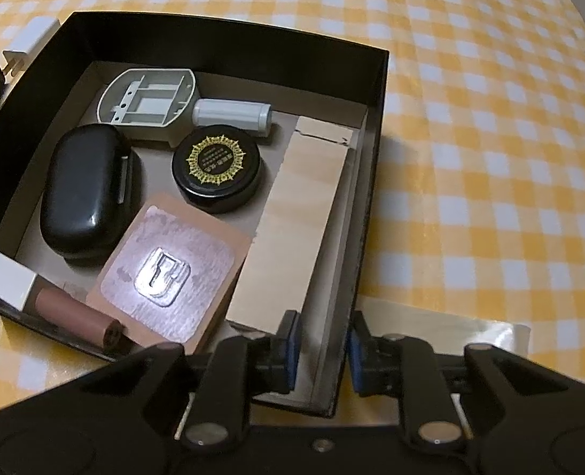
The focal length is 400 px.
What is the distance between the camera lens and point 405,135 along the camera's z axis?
0.248m

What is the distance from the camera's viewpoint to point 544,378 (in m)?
0.064

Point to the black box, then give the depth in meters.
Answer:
[222,34], 0.199 meters

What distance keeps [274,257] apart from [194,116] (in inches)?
3.91

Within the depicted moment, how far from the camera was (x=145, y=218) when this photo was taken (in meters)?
0.199

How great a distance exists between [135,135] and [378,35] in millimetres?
201

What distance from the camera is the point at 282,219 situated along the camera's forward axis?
201mm

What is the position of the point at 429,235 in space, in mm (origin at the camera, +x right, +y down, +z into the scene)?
(79, -1, 222)

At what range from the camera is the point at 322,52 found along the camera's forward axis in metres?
0.198

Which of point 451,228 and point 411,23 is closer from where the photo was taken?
point 451,228

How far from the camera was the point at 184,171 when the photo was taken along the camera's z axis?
0.208 m

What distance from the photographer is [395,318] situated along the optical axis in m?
0.202

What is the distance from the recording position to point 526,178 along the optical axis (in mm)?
242

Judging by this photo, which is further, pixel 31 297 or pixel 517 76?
pixel 517 76

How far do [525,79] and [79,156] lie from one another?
0.345 m

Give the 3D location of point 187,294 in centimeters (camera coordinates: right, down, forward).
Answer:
(-5.0, 2.8, 18.6)

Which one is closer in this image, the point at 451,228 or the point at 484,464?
the point at 484,464

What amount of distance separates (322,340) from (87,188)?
143 millimetres
